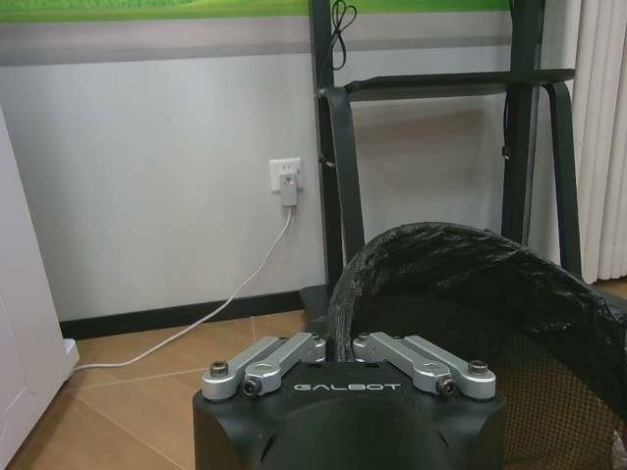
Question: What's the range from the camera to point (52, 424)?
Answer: Depth: 72.3 cm.

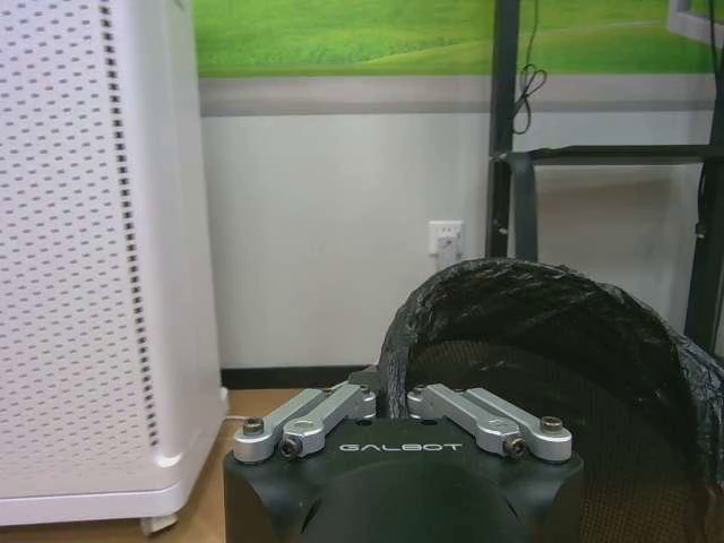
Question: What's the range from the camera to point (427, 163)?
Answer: Depth: 106.5 cm.

